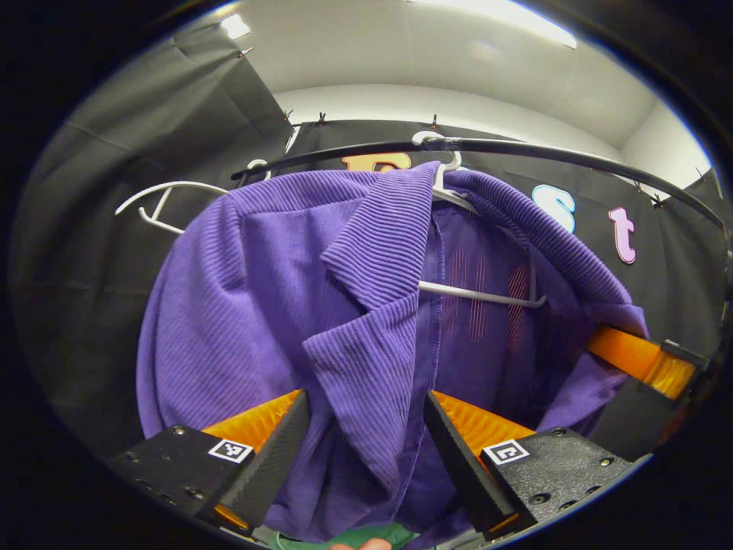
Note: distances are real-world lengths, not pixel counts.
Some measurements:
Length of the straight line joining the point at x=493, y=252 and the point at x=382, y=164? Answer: ~79.7 centimetres
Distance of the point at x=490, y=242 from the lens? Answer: ~20.0 centimetres
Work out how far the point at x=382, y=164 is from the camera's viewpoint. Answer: ~84.9 centimetres
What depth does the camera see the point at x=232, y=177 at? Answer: ~41.0 centimetres
